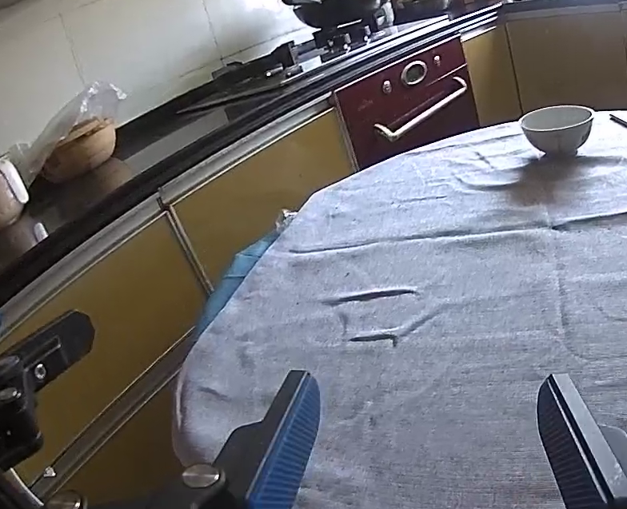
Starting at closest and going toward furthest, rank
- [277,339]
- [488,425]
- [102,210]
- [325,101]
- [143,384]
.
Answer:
[488,425], [277,339], [102,210], [143,384], [325,101]

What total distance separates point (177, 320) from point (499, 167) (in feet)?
1.831

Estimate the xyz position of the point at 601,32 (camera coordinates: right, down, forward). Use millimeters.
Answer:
(917, -756, 1311)

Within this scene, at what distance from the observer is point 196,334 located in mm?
592

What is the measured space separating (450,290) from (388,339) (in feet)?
0.285

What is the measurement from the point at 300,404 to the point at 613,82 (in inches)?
67.35

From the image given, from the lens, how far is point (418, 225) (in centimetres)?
62.7

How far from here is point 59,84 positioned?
107.7cm

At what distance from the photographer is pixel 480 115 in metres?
1.431

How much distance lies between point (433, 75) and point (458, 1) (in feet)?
3.359

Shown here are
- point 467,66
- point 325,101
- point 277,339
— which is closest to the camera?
point 277,339

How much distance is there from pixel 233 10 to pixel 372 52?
57.4 cm

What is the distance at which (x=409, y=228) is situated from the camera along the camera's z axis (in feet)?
2.064

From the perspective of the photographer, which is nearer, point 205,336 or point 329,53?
point 205,336

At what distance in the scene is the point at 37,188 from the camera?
98.2cm

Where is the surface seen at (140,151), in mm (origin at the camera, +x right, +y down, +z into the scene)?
(-355, -201, 935)

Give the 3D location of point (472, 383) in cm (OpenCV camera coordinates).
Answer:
(12.4, 10.4, 36.9)

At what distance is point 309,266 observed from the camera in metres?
0.637

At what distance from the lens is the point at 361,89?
3.365 feet

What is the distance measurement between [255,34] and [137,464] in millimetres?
1307

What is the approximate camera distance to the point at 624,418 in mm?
276

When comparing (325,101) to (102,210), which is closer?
(102,210)

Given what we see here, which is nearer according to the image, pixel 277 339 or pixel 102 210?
pixel 277 339
